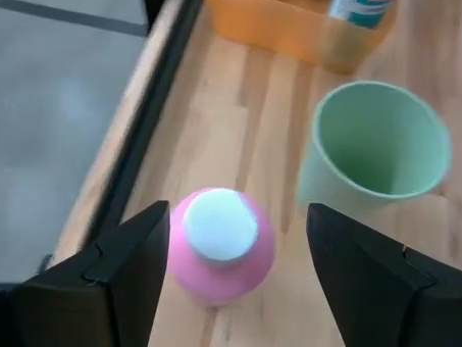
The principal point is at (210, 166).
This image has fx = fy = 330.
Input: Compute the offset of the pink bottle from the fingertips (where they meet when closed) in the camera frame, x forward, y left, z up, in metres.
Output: [0.004, 0.007, -0.013]
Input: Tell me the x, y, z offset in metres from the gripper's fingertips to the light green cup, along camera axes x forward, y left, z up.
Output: [0.149, -0.121, 0.025]
